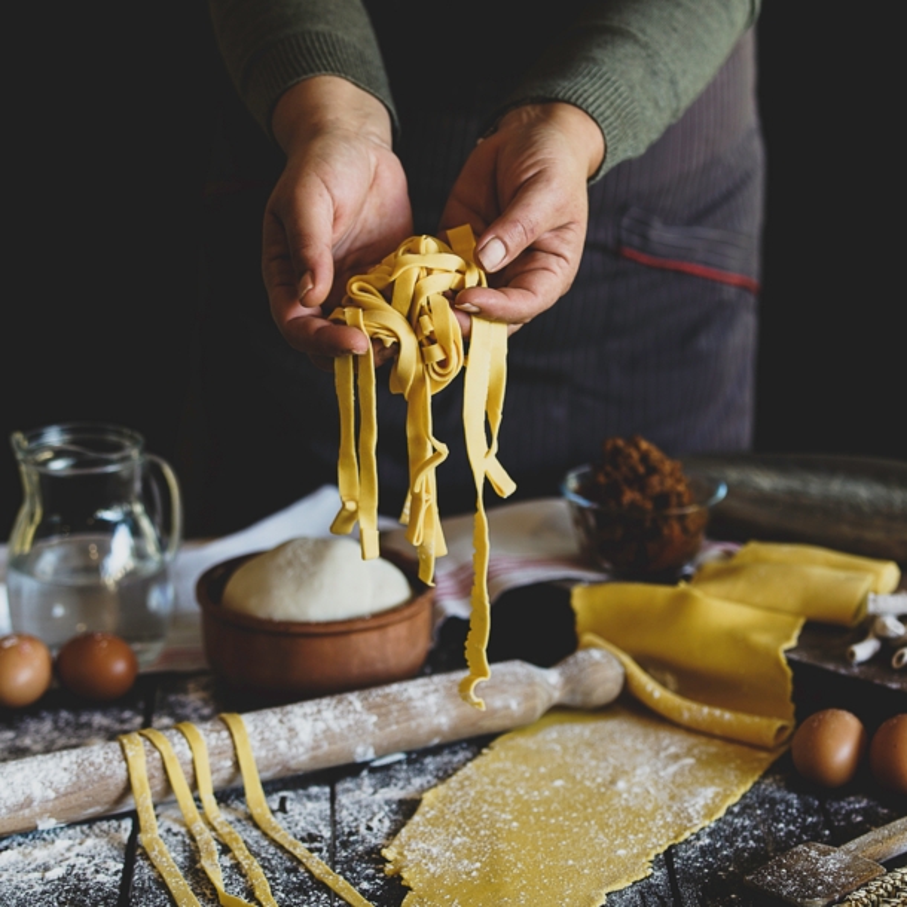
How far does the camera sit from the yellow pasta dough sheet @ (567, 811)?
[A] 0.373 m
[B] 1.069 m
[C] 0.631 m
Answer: [B]
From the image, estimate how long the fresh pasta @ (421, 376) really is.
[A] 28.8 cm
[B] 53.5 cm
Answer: [A]
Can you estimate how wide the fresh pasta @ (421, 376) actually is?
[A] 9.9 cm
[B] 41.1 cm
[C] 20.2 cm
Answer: [A]
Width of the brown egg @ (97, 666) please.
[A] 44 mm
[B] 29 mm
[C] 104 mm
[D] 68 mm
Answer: [A]
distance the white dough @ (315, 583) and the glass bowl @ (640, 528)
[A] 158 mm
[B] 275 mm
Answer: [B]
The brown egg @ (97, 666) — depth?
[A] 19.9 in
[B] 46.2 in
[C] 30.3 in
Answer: [B]
